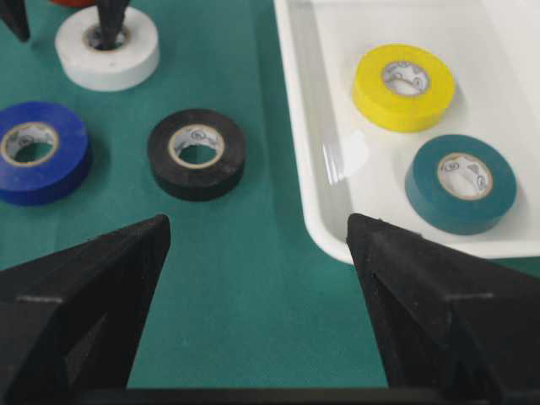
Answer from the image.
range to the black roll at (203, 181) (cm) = 35.3
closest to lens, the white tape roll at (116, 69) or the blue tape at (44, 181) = blue tape
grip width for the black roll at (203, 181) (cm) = 6.3
